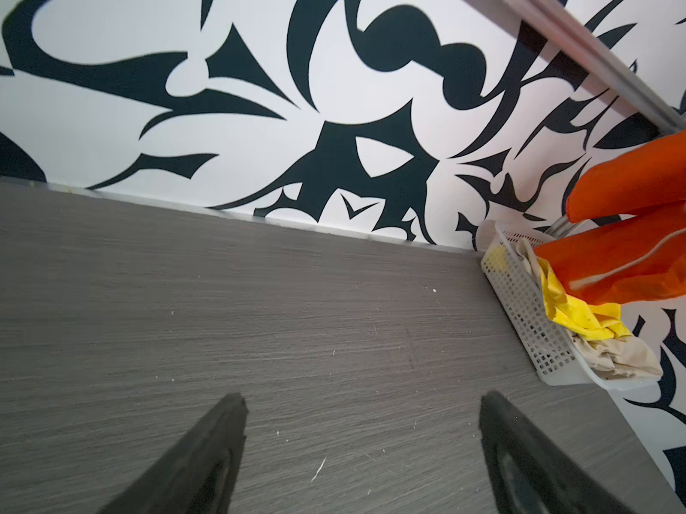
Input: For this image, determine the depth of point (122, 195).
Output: 43.4 cm
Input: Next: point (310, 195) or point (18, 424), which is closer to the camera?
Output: Point (18, 424)
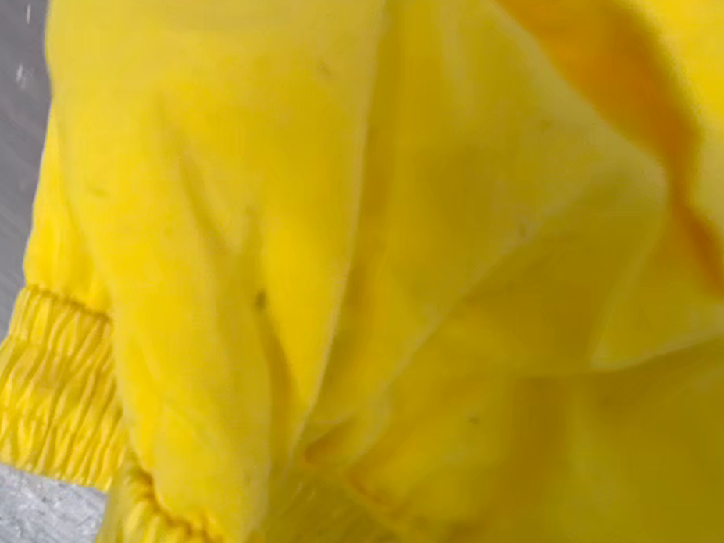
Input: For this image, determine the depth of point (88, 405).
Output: 12.7 cm
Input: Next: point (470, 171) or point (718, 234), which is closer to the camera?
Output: Point (470, 171)
